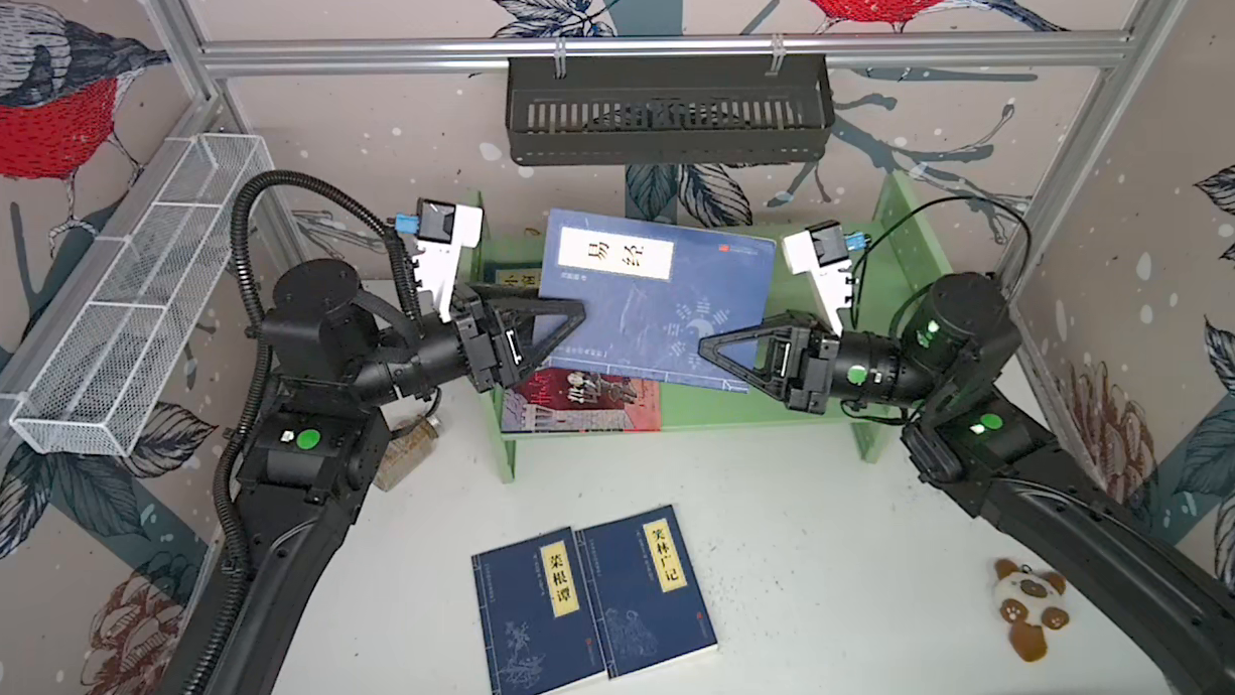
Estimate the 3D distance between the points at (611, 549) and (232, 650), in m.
0.549
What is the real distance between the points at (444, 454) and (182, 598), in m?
0.366
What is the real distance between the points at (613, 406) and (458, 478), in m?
0.250
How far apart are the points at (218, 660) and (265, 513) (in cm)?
9.0
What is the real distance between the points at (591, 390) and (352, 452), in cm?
44.9
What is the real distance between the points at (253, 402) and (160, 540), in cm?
51.8
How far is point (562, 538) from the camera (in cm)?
92.2
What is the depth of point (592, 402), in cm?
91.9
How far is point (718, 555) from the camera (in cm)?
92.6
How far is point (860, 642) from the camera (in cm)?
85.7
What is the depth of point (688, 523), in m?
0.949
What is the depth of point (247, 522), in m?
0.462
